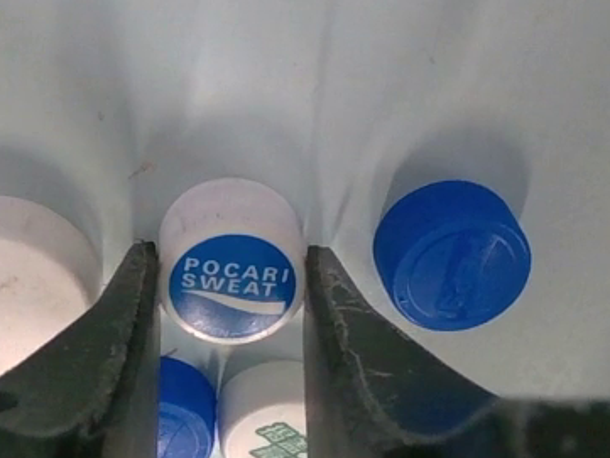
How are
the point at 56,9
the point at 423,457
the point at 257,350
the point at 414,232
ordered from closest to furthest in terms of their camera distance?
the point at 423,457
the point at 56,9
the point at 414,232
the point at 257,350

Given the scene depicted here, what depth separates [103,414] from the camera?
0.228 feet

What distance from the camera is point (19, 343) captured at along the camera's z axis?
0.15m

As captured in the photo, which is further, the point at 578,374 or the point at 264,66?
the point at 578,374

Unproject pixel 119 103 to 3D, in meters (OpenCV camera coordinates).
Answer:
(-0.035, -0.023, 0.132)

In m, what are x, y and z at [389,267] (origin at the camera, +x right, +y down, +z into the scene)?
(0.017, 0.008, 0.150)

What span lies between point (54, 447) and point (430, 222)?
104 millimetres

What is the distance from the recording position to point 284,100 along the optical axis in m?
0.14

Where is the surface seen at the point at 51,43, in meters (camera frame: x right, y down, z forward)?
(-0.045, -0.033, 0.125)

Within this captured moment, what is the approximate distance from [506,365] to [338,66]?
0.09m

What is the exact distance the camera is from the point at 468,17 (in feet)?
0.43

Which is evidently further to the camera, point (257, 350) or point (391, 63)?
point (257, 350)

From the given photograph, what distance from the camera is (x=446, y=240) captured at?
0.15 m

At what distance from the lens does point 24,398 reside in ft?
0.24

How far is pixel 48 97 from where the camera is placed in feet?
0.43

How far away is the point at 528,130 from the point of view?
0.15 metres

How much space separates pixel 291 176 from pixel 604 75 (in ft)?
0.21

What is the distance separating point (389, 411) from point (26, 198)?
0.318 ft

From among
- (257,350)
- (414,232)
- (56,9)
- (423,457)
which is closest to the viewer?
(423,457)

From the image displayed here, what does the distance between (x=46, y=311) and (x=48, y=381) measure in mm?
66

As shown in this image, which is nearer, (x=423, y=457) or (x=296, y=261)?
(x=423, y=457)

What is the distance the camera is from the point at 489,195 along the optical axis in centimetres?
15.0
